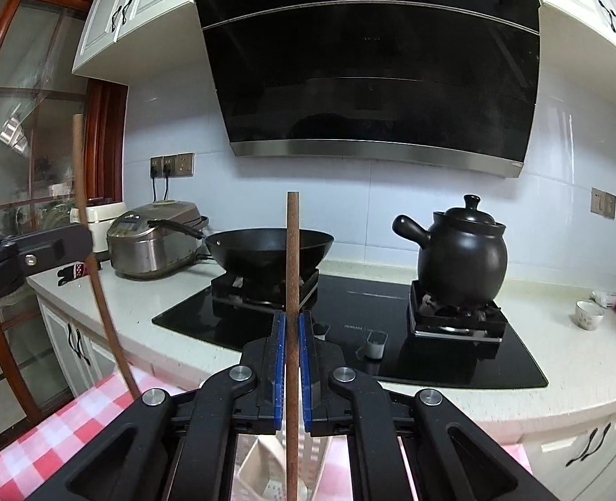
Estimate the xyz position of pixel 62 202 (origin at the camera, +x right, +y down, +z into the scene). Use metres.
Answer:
(-1.295, -0.259, 1.017)

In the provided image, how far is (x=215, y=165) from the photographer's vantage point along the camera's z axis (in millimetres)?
964

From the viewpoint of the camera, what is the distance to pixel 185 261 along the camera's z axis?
84.2cm

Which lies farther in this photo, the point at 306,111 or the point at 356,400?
the point at 306,111

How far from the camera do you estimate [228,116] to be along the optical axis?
2.426ft

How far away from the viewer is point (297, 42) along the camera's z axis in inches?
21.60

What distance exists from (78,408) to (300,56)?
0.920 metres

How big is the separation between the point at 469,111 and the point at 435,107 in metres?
0.093

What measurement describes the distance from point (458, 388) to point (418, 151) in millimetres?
588

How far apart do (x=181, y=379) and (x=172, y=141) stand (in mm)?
956

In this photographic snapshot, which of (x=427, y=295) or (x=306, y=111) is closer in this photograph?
(x=427, y=295)

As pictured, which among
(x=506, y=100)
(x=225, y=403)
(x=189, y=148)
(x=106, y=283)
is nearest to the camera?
(x=225, y=403)

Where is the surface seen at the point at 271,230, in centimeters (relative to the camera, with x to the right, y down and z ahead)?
(-10.2, -5.7, 78.2)

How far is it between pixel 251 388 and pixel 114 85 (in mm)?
1568

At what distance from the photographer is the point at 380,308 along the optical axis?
63.6cm

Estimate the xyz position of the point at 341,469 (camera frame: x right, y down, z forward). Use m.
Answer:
(0.055, 0.315, 0.307)

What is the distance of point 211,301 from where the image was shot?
2.042ft

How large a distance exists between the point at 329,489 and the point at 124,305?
1.949ft

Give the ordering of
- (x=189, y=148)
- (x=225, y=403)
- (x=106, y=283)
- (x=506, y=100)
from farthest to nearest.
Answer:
(x=189, y=148) > (x=106, y=283) > (x=506, y=100) > (x=225, y=403)

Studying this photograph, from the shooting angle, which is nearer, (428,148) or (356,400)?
(356,400)

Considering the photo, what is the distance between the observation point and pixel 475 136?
58.9 cm

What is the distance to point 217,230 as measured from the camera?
3.338 feet

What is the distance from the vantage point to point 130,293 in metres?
0.630
